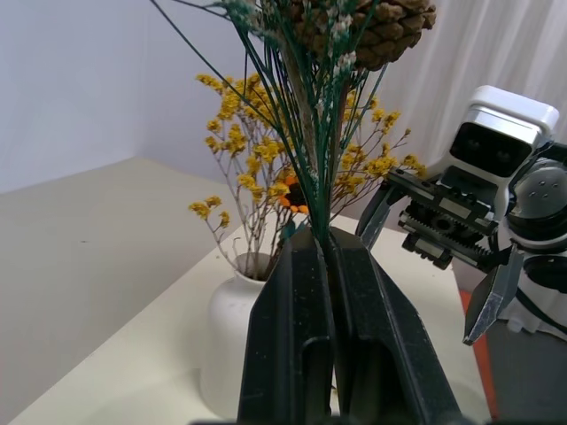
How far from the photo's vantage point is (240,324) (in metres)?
0.271

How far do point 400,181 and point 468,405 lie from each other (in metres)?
0.276

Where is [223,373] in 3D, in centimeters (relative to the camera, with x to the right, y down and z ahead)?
(-4.9, 13.2, 28.7)

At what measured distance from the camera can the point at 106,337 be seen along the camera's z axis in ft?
1.198

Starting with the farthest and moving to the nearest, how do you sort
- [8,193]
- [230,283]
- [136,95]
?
[136,95] → [8,193] → [230,283]

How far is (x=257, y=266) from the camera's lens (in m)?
0.289

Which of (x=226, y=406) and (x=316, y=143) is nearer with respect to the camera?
(x=316, y=143)

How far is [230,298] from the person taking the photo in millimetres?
277

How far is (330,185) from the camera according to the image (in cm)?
8.5

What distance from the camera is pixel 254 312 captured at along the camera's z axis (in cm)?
6.7

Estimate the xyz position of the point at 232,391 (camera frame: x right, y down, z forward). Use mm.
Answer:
(-43, 152, 294)

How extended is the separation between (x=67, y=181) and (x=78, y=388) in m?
0.524

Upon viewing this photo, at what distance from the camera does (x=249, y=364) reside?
60mm

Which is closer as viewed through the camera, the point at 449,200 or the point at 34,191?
the point at 449,200

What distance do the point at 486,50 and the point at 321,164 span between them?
1230 mm

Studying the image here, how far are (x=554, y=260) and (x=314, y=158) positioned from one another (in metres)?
0.347

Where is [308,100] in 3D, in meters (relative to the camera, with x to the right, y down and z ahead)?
(0.007, -0.029, 0.090)

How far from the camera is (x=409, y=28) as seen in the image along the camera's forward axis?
0.339 ft

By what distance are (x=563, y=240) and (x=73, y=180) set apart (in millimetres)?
809

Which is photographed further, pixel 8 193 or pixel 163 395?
pixel 8 193

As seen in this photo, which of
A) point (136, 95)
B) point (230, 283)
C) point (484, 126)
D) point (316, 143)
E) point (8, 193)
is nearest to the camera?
point (316, 143)

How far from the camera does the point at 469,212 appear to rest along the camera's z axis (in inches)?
8.31

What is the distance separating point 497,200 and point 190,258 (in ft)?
1.370
